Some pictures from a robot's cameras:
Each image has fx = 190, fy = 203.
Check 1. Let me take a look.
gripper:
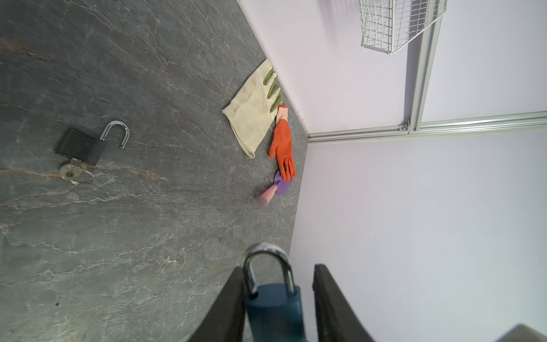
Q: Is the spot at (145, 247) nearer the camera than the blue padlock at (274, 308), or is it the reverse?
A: The blue padlock at (274, 308).
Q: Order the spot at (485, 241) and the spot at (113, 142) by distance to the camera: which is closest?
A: The spot at (113, 142).
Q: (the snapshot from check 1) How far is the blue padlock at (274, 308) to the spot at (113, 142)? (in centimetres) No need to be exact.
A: About 27 cm.
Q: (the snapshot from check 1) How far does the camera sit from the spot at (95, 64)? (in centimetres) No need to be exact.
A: About 22 cm.
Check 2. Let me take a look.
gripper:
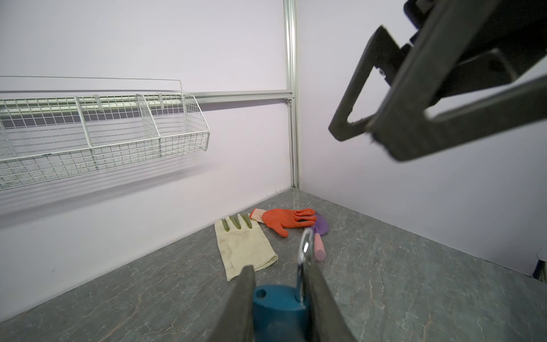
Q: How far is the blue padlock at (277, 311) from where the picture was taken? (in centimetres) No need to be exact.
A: About 7 cm.
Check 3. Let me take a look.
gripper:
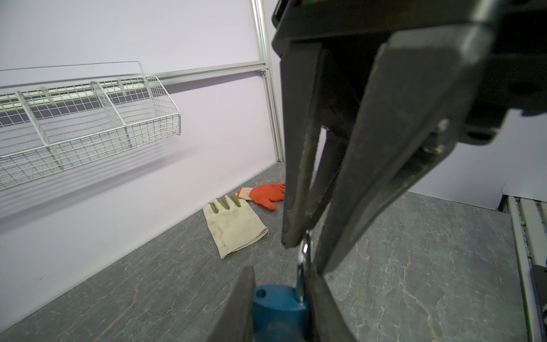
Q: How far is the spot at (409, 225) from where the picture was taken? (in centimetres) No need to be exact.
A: About 44 cm.
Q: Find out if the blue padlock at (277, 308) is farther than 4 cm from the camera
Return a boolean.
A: True
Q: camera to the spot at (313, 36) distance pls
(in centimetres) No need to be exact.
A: About 7 cm.
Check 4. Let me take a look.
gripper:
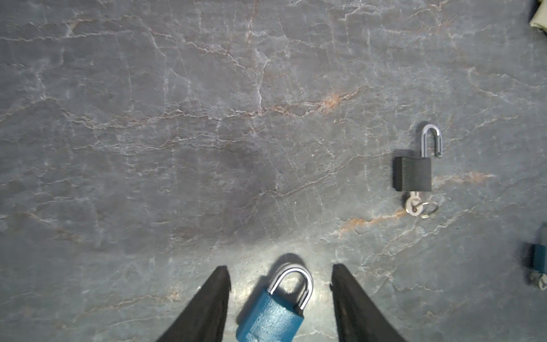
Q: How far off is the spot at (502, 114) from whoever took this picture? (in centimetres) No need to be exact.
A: About 20 cm.
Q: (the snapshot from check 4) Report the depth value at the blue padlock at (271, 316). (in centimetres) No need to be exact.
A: About 14 cm.
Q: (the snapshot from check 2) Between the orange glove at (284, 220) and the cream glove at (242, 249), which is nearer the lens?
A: The cream glove.
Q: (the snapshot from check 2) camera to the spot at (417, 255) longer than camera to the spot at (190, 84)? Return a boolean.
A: False
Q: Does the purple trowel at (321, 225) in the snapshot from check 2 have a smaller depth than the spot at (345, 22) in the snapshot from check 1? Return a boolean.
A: False
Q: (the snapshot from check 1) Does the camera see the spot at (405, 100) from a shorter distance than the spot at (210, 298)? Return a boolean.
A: False
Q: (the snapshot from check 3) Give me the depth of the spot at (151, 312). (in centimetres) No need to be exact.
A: About 36 cm.
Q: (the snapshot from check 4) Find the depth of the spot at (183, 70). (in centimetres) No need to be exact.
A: About 15 cm.
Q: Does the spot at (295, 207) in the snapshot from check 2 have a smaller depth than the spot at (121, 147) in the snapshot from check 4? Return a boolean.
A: False
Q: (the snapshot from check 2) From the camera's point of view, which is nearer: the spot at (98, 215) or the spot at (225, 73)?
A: The spot at (98, 215).
